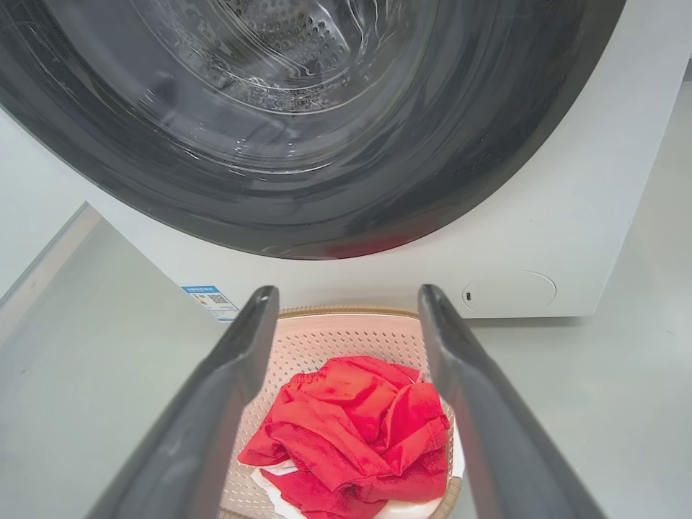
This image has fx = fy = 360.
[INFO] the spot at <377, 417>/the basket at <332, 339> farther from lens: basket at <332, 339>
